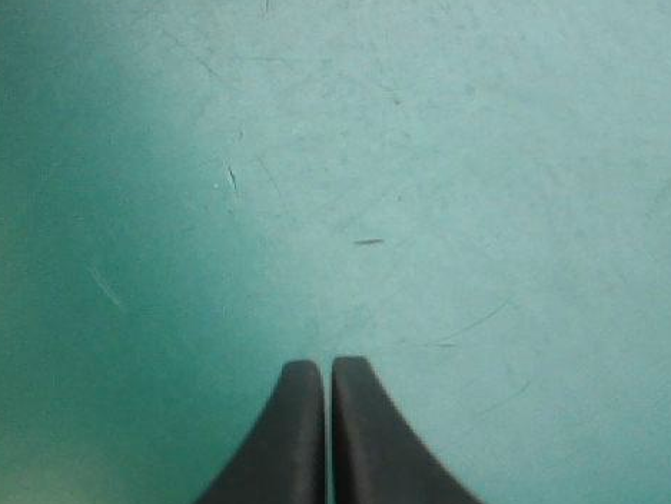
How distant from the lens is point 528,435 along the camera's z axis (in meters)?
0.212

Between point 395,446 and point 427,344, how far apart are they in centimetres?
13.3

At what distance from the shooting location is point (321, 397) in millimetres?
102

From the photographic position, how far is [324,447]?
98 mm

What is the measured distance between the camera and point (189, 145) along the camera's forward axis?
9.34 inches

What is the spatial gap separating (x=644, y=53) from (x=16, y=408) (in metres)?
0.237

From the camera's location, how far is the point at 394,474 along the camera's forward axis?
82mm

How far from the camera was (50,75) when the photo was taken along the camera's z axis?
24.1 centimetres

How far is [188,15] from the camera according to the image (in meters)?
0.250

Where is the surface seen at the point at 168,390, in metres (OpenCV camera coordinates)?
(-0.051, 0.042, 0.215)

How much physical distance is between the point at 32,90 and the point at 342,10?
0.111 metres

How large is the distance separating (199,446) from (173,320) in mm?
39

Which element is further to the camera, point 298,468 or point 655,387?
point 655,387

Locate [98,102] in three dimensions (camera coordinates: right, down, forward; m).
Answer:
(-0.081, -0.051, 0.239)

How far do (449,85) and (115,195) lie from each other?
4.69 inches

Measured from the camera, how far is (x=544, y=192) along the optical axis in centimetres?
23.6

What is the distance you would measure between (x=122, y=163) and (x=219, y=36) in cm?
5.8

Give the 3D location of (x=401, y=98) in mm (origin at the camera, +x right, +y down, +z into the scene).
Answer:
(23, -53, 242)

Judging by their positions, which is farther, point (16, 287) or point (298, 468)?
point (16, 287)

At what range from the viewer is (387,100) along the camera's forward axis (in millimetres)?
241

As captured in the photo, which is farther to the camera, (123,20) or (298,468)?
(123,20)
